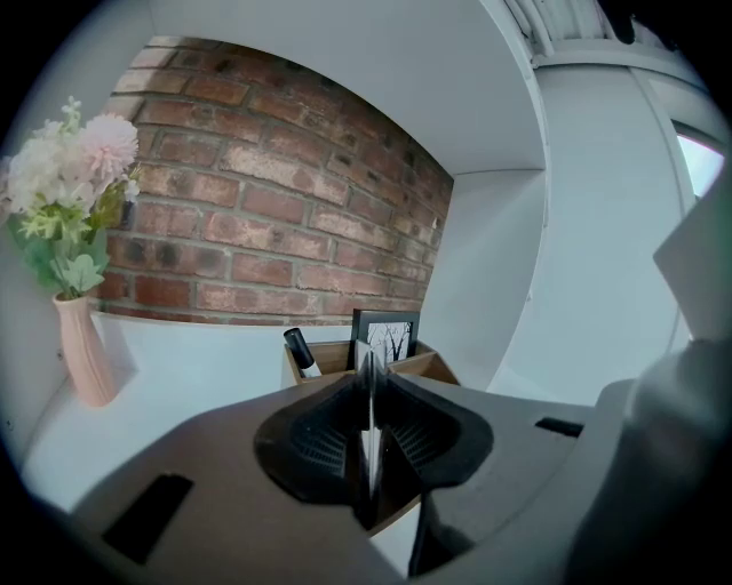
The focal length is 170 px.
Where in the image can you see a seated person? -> I can't find the seated person in this picture.
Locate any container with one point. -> (424, 367)
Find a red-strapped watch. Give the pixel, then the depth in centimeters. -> I don't see a red-strapped watch.
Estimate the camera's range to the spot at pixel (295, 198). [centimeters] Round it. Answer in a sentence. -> I'd say 28 cm.
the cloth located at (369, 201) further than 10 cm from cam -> I can't spot any cloth.
